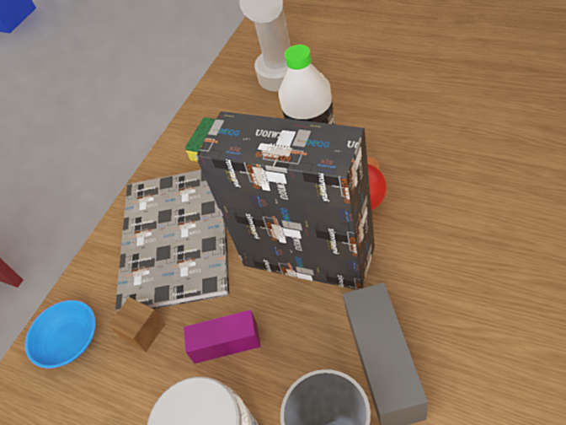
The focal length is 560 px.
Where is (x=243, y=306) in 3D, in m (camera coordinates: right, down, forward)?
(-0.048, 0.114, 0.687)

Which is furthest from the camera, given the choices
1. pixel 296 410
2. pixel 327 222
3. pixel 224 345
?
pixel 224 345

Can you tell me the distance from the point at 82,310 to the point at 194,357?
6.59 inches

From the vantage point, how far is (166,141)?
890 mm

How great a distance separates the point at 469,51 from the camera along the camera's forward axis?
89.2cm

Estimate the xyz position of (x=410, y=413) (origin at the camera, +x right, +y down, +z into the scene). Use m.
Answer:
(0.124, 0.195, 0.544)

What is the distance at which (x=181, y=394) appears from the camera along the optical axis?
18.77 inches

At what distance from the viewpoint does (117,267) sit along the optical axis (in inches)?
29.79

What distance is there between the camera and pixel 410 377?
54.5cm

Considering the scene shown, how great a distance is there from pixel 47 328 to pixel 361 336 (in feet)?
1.300

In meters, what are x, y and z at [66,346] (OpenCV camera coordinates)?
(-0.264, 0.164, 0.692)

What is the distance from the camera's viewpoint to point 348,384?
0.506m

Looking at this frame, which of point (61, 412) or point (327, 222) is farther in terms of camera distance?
point (61, 412)

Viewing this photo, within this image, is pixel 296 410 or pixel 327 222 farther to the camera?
pixel 327 222

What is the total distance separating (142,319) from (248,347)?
0.127 m

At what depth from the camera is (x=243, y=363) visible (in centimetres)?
64.3

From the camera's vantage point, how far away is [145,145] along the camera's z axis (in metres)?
2.222

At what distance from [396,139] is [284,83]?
20.4 centimetres

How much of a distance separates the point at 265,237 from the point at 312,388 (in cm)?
18.6

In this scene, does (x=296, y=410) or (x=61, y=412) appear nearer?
(x=296, y=410)

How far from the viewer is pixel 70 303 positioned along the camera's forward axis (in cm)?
70.8

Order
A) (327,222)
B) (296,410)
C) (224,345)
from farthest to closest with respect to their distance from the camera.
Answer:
1. (224,345)
2. (327,222)
3. (296,410)

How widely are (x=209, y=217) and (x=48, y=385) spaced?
28.2 cm
